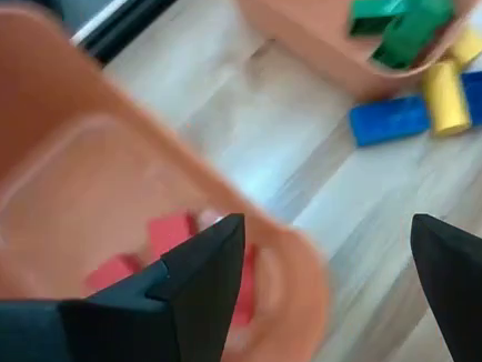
Suppose a pointer is wrongly resting on the small yellow block at x=469, y=46 instead of the small green block at x=373, y=10. To fix it, should it slide right or left in the picture?
Answer:
left
Suppose the small green block at x=373, y=10 leans over sideways onto the small yellow block at x=469, y=46. Which side of the small green block at x=373, y=10 should be propped, left or right, camera's view?
Answer:
right
Is the small blue block at x=390, y=119 closer to the image's left edge than to its right edge?
Answer:
no
If this image loads line by line from the top down, which of the small yellow block at x=469, y=46 or the small blue block at x=390, y=119 appears on screen first?
Answer:
the small yellow block
If you spun the picture half a turn, which of the small green block at x=373, y=10 or the small blue block at x=390, y=119 would sit lower in the frame?
Answer:
the small green block
After spinning the image half a turn, is the small blue block at x=390, y=119 on the right-hand side?
Answer:
no
